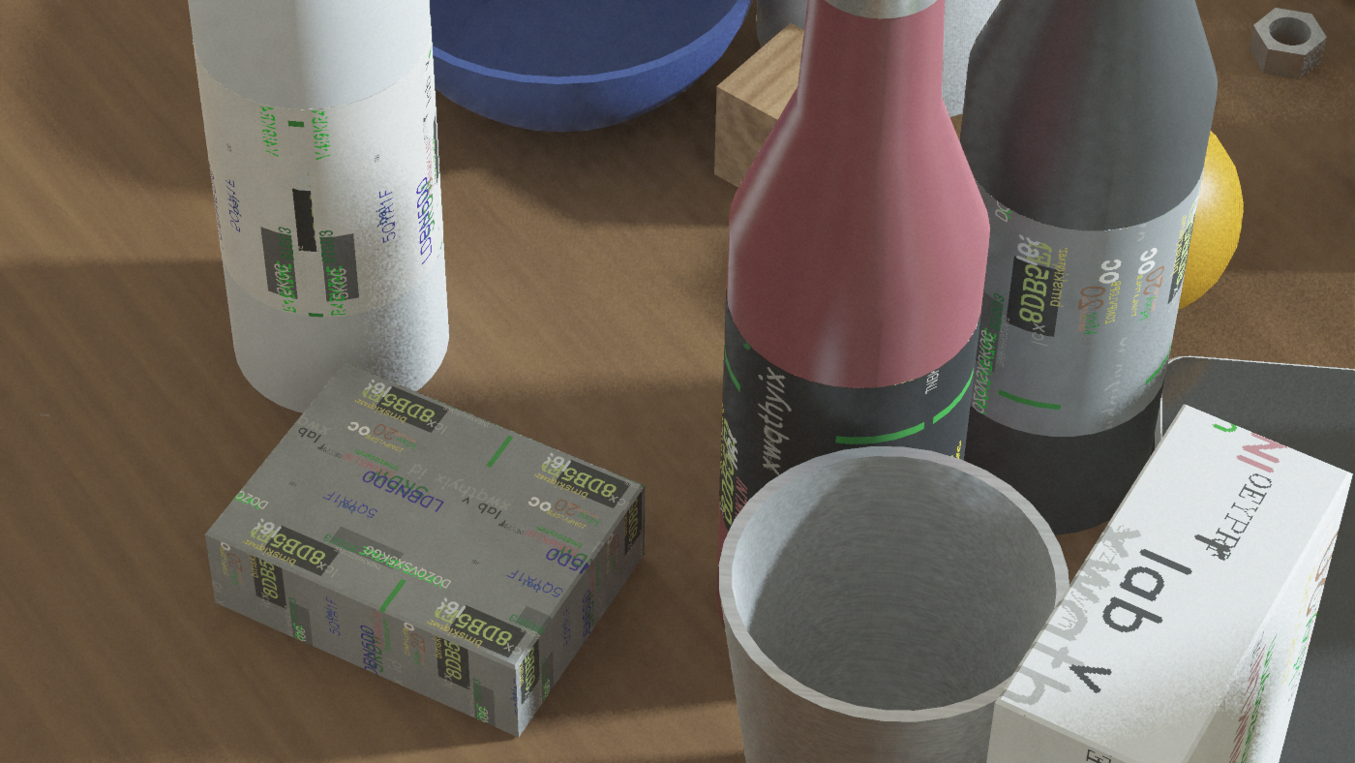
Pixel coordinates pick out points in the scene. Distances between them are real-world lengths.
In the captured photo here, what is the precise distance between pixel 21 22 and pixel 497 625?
0.982 feet

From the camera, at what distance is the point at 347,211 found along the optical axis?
2.723ft

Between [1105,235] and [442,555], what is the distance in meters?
0.18

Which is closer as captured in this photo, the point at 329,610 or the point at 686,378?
the point at 329,610

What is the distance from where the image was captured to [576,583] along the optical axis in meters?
0.81

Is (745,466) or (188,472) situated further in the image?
(188,472)

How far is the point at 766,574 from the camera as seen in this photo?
2.471ft

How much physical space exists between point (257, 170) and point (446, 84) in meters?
0.12

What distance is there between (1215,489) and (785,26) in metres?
0.34

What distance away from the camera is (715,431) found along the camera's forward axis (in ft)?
2.90

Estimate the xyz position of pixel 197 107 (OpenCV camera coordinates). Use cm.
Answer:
(-14.3, -8.2, 96.9)

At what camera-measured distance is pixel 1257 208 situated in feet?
3.10

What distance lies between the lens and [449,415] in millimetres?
849

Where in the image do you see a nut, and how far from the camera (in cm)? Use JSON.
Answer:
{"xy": [1289, 32], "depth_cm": 99.1}

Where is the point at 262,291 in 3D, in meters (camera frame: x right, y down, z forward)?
(-0.110, -0.024, 0.857)

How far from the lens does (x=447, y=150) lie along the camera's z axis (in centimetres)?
95.8

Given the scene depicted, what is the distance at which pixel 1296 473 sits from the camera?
0.66m

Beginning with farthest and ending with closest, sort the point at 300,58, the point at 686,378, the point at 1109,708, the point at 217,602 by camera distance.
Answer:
the point at 686,378, the point at 217,602, the point at 300,58, the point at 1109,708
